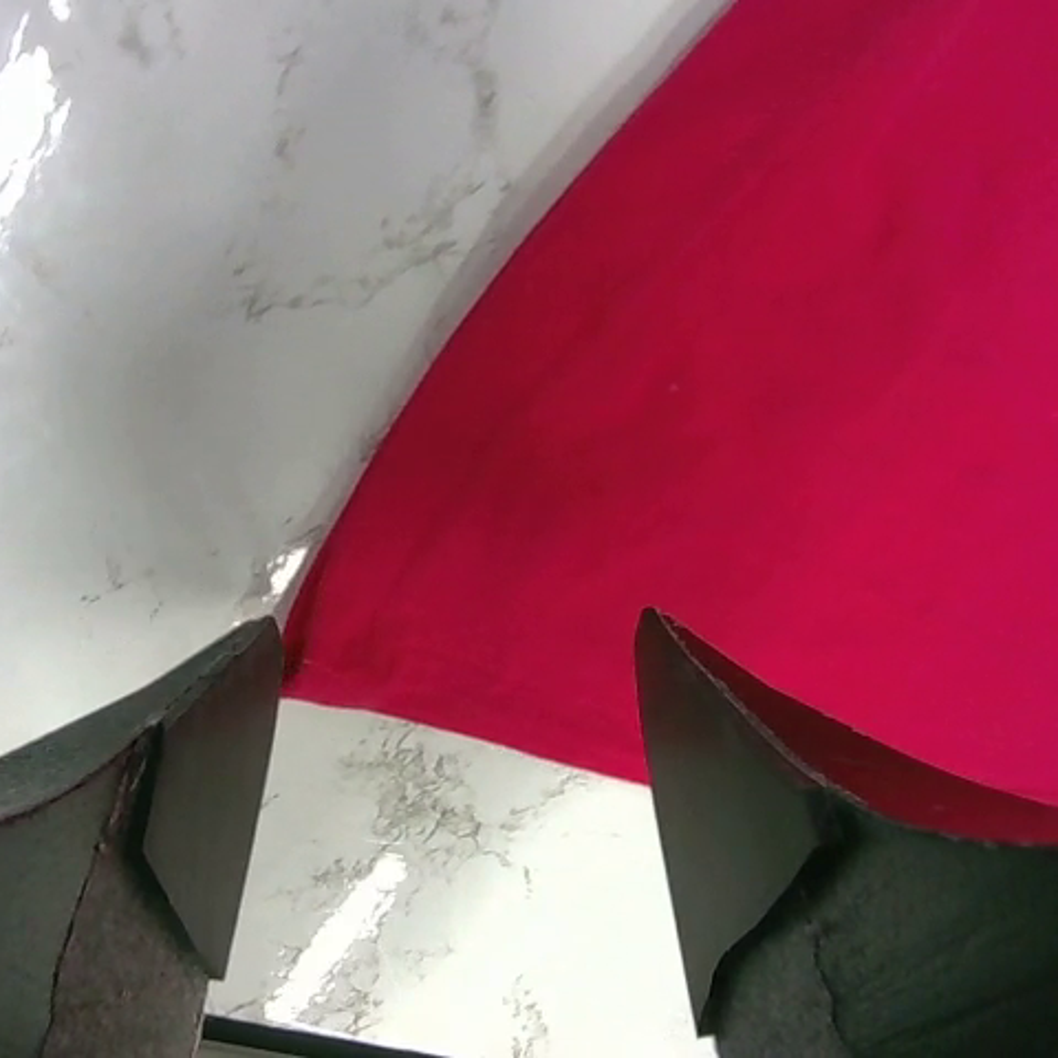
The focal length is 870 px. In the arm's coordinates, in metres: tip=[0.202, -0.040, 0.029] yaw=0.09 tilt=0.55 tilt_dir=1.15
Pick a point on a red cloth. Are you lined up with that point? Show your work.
Red cloth: pixel (805, 386)
Where the gripper would land: (422, 589)
Gap right in the picture ≈ 0.079 m
Gap up in the picture ≈ 0.035 m
Picture right, in the arm's axes = (cos(yaw), sin(yaw)) = (cos(0.09), sin(0.09)) = (0.996, 0.090)
Picture up, in the arm's axes = (-sin(yaw), cos(yaw)) = (-0.090, 0.996)
Move = gap right × picture right + gap up × picture up = 0.079 × (0.996, 0.090) + 0.035 × (-0.090, 0.996) = (0.076, 0.042) m
New position = tip + move = (0.202, -0.040) + (0.076, 0.042) = (0.278, 0.002) m
Length of the move = √(0.076² + 0.042²) = 0.087 m
Lined up (within 0.02 m)? 0.087 ≥ 0.02, so no
